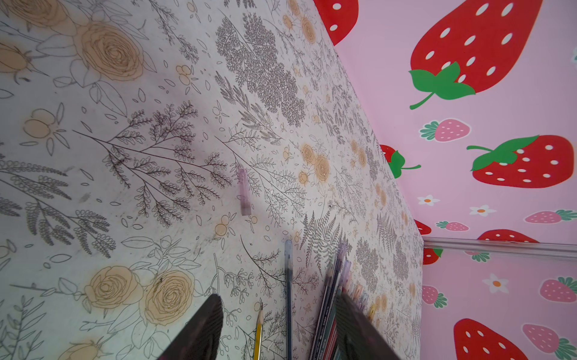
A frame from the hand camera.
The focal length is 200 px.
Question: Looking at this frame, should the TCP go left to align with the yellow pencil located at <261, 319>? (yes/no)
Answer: yes

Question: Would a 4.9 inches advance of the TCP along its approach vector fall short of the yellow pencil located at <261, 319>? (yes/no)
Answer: no

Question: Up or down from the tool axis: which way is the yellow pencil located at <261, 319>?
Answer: down

